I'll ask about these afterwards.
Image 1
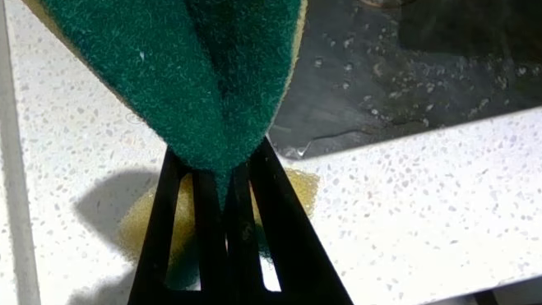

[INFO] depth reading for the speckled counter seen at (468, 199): 14 inches
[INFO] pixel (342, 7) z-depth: 26 inches
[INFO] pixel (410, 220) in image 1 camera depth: 14 inches
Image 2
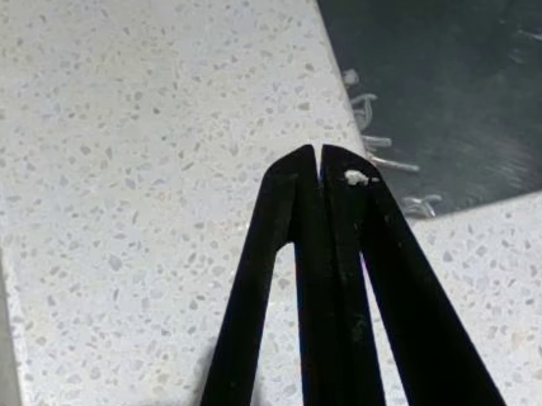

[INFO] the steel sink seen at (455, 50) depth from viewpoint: 25 inches
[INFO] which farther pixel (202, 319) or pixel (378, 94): pixel (378, 94)
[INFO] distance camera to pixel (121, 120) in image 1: 13 inches
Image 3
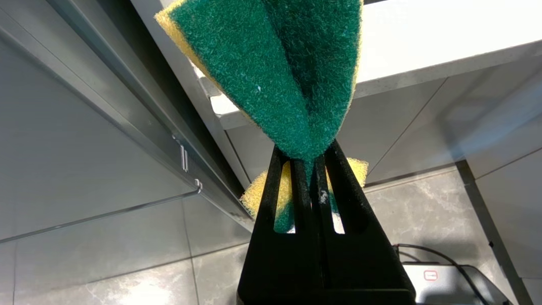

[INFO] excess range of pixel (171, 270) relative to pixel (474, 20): 28 inches
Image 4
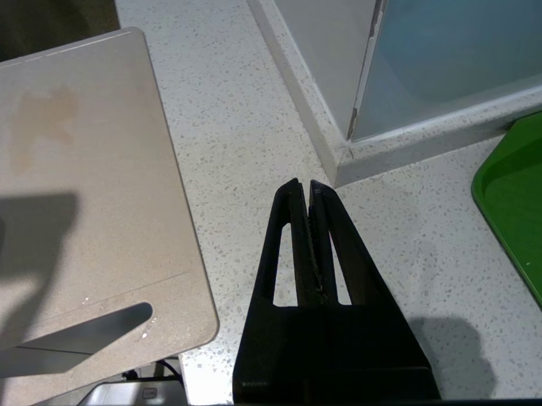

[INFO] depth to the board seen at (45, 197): 14 inches
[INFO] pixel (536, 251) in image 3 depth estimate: 33 inches
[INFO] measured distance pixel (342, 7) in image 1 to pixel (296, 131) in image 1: 7 inches
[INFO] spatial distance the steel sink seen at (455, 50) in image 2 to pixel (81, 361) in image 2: 17 inches
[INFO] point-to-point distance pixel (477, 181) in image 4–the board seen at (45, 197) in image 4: 16 inches
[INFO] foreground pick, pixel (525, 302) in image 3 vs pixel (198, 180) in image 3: pixel (198, 180) in image 3
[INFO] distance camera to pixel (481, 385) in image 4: 11 inches
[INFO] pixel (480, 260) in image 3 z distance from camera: 39 inches
